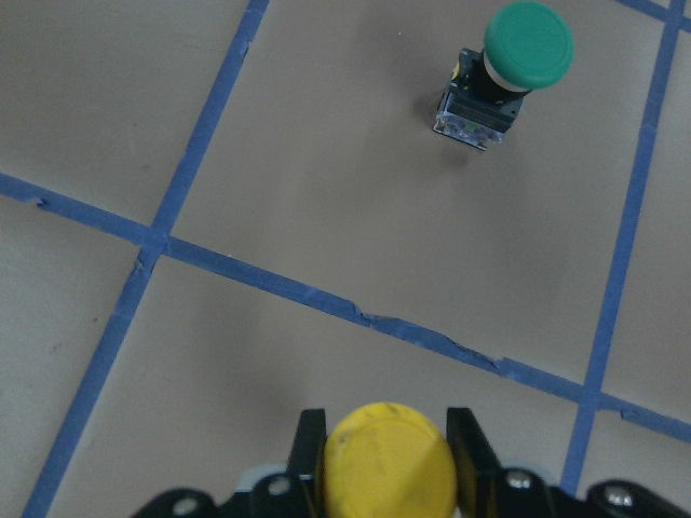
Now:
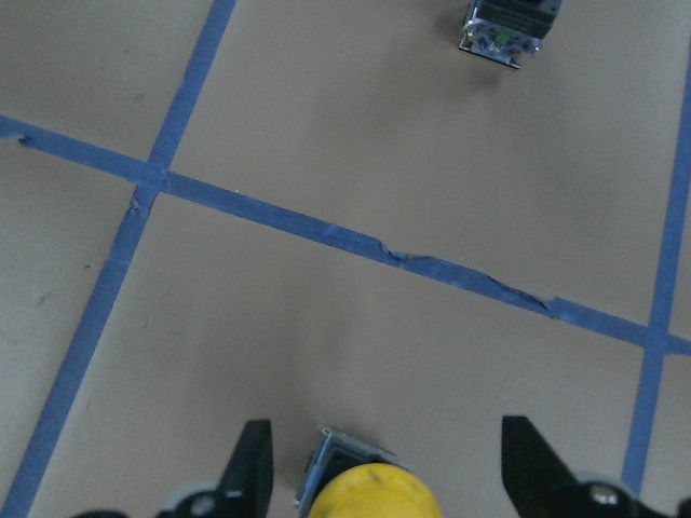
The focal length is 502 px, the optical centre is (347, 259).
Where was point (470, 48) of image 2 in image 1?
[442, 130]
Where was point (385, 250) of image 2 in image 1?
[358, 312]
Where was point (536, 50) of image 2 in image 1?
[499, 139]
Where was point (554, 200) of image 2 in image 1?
[508, 271]
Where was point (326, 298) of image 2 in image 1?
[304, 353]
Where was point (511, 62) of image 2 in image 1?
[478, 144]
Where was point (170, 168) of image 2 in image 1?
[171, 233]
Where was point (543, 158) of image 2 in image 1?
[501, 232]
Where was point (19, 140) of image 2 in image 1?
[37, 204]
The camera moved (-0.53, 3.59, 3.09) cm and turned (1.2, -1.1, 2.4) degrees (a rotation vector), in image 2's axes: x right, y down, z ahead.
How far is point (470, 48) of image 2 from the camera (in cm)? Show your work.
Same point in image 1: (442, 130)
Lens distortion: small
Without the rotation = (442, 130) rotated by (-1.2, 1.1, -2.4) degrees = (446, 137)
Shift in y = 137 - 48 = 89 px
Pixels from centre = 137 - 259 = -122 px
Depth = (focal length * move down - pixels from centre * move ahead) / shift = (502 * 3.59 - (-122) * 3.09) / 89 = (1802.18 - (-376.98)) / 89 = 2179.16 / 89 = 24.5 cm
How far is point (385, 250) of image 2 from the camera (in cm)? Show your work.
Same point in image 1: (358, 312)
Lens distortion: small
Without the rotation = (358, 312) rotated by (-1.2, 1.1, -2.4) degrees = (370, 322)
Shift in y = 322 - 250 = 72 px
Pixels from centre = 322 - 259 = 63 px
Depth = (focal length * move down - pixels from centre * move ahead) / shift = (502 * 3.59 - 63 * 3.09) / 72 = (1802.18 - 194.67) / 72 = 1607.51 / 72 = 22.3 cm
